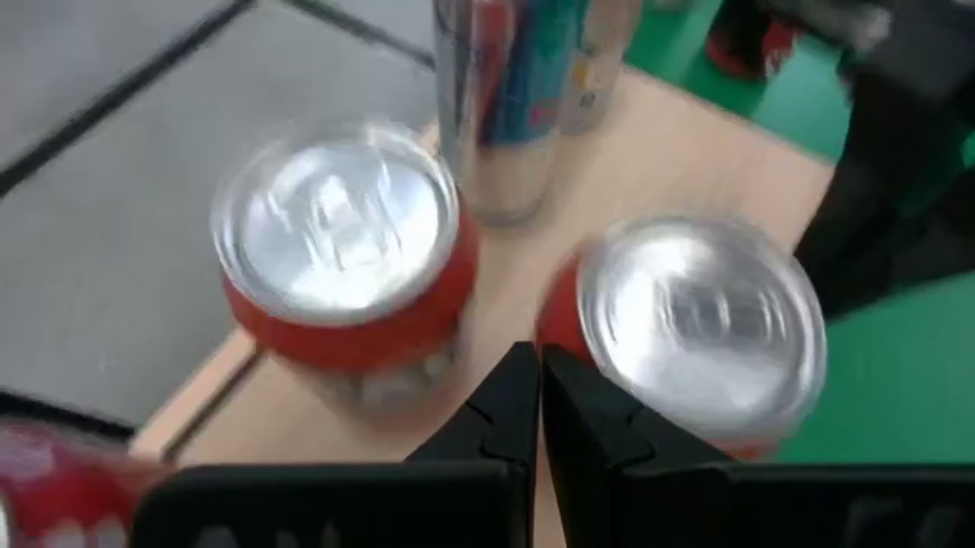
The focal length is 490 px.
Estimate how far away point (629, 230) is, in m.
0.117
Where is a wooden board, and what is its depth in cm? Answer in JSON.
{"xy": [678, 157], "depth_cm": 28.8}
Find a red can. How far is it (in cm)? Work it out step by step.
Location: (681, 306)
Endpoints: (580, 248), (820, 386)
Size in the image = √((820 − 580)² + (386 − 248)²) = 277 px
Real size ≈ 5.9 cm
Distance = focal length × real size / size in the image = 490 × 5.9 / 277 = 10.4 cm
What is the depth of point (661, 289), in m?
0.110
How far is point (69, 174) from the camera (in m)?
1.189
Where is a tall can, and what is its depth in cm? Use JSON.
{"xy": [506, 38], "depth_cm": 15.5}
